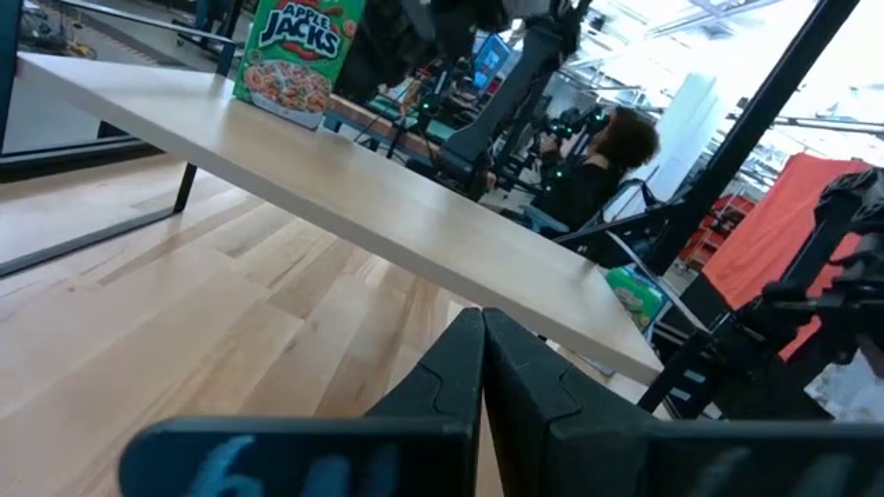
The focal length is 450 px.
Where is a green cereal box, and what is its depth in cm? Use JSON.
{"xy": [301, 33], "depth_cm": 35.2}
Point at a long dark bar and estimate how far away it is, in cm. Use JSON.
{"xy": [803, 47], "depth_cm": 63.4}
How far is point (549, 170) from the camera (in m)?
2.05
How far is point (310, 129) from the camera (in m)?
0.38
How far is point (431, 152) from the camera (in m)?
1.79
